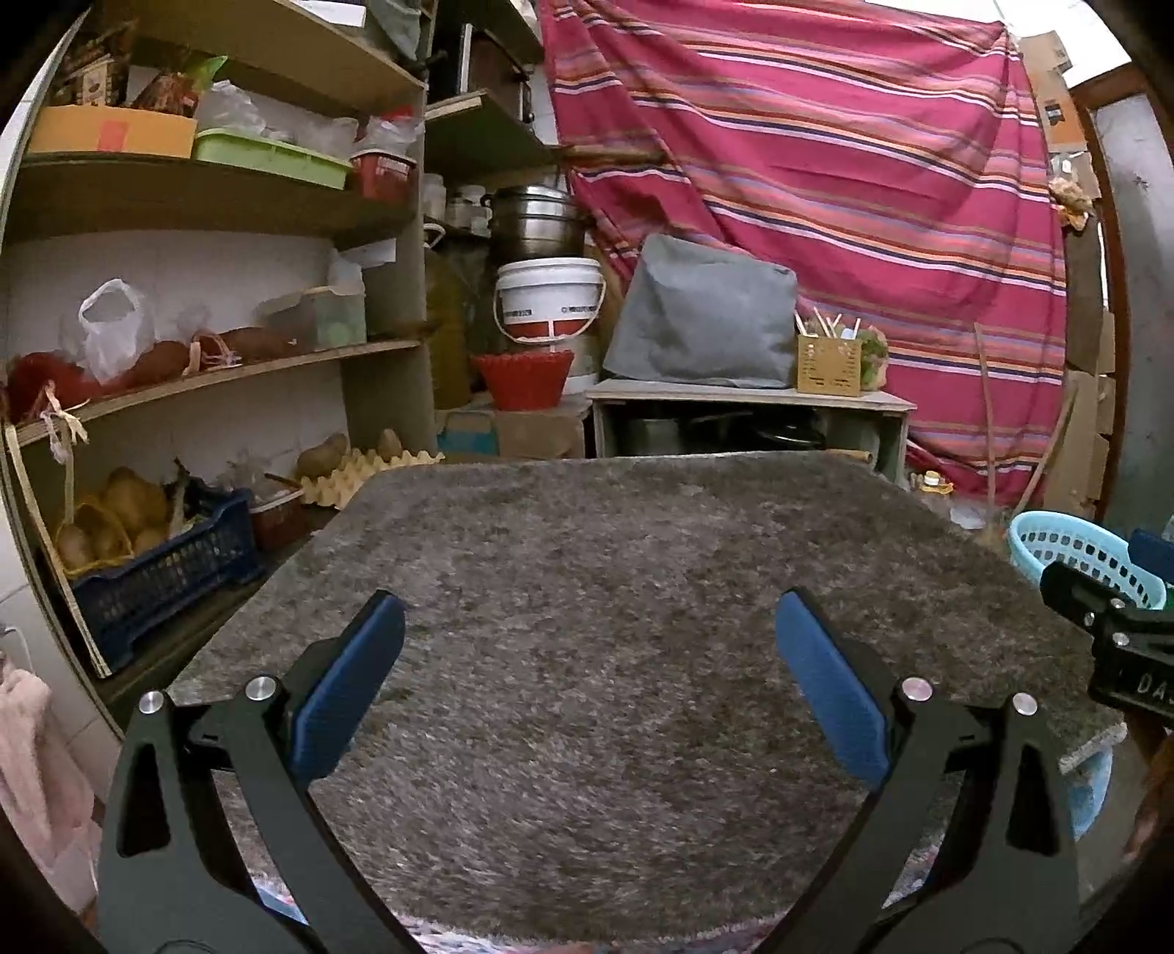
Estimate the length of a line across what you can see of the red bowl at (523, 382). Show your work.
Actual size ≈ 18.2 cm
Edge pixels: (487, 384), (566, 377)
Size in the image = √((566 - 487)² + (384 - 377)²) = 79 px
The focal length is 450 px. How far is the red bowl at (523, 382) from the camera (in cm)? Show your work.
Depth = focal length · actual size / size in the image = 450 · 18.2 / 79 = 103.7 cm
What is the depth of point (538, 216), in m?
1.09
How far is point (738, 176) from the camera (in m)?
1.08
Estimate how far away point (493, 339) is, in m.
1.25
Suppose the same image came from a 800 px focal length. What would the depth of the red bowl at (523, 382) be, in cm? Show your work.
Depth = focal length · actual size / size in the image = 800 · 18.2 / 79 = 184.3 cm
